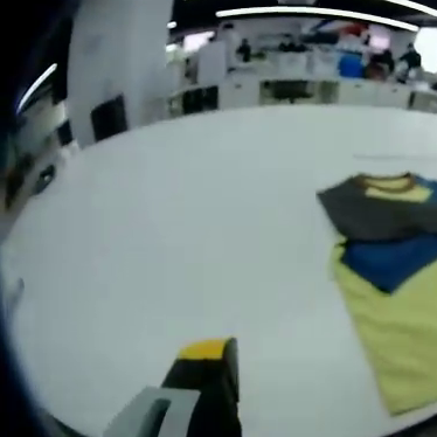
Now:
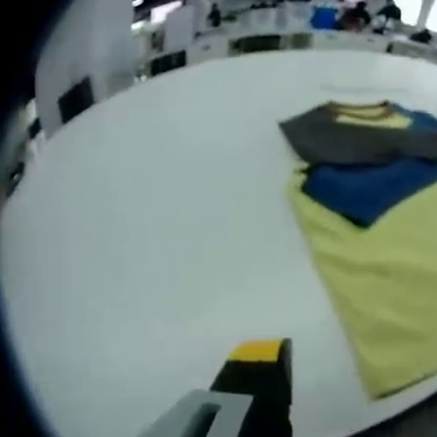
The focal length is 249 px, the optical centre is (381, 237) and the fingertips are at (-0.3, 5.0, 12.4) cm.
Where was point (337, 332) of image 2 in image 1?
[366, 369]
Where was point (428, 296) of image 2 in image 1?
[435, 347]
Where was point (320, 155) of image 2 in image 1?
[355, 232]
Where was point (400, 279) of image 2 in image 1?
[416, 335]
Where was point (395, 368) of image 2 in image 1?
[408, 396]
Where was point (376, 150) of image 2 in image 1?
[400, 225]
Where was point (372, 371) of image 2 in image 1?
[391, 397]
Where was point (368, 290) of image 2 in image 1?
[391, 342]
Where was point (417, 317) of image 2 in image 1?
[426, 361]
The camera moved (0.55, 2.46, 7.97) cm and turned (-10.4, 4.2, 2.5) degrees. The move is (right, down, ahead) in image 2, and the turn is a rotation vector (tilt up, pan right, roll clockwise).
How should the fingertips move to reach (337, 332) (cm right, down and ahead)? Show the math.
Match in image 1: (366, 369)
Lens distortion: too large to triangulate
Depth by eye ≈ 17.3 cm
Right of the camera ≈ -3.3 cm
Down from the camera ≈ 7.0 cm
From the fingertips = (right, down, depth) - fingertips = (-3.3, 7.0, 17.3) - (-0.3, 5.0, 12.4) = (-3.0, 2.0, 4.9) cm
Between the fingers? no
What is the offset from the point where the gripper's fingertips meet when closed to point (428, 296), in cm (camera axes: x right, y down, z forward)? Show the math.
Match in image 1: (435, 347)
Lens distortion: too large to triangulate
Depth by eye ≈ 20.9 cm
Right of the camera ≈ 4.0 cm
Down from the camera ≈ 5.1 cm
From the fingertips = (right, down, depth) - fingertips = (4.0, 5.1, 20.9) - (-0.3, 5.0, 12.4) = (4.3, 0.1, 8.5) cm
Between the fingers? no
